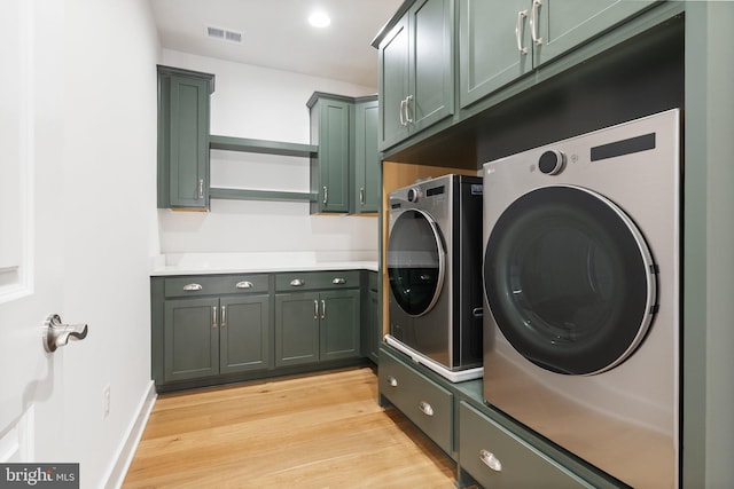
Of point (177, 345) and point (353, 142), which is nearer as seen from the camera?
point (177, 345)

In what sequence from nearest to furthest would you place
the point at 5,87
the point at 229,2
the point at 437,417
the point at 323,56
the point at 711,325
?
1. the point at 5,87
2. the point at 711,325
3. the point at 437,417
4. the point at 229,2
5. the point at 323,56

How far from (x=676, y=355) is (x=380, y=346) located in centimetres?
160

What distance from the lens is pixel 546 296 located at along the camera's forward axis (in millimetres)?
1144

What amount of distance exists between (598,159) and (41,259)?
4.19 ft

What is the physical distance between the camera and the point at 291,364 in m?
2.82

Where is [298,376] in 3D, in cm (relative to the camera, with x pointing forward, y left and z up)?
(290, 56, -107)

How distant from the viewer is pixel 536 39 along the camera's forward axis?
1130mm

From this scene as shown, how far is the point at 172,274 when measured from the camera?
250cm

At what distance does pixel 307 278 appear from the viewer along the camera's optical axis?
2.87 m

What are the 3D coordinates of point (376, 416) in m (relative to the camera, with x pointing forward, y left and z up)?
(2.21, -0.06, -1.07)

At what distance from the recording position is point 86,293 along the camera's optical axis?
4.25 ft

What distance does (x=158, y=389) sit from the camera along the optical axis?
2.55 metres

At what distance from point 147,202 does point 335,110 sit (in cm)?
173

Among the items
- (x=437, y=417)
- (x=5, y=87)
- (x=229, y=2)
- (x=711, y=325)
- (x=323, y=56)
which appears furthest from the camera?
(x=323, y=56)

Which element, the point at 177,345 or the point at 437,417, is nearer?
the point at 437,417

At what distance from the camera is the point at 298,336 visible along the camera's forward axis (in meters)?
2.84

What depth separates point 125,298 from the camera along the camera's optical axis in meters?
1.81

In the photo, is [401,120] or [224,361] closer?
[401,120]

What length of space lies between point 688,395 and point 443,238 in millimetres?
976

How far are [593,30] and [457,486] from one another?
1.76m

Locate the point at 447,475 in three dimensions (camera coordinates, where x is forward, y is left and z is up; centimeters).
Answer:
(165, -37, -107)

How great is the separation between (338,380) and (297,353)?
392 millimetres
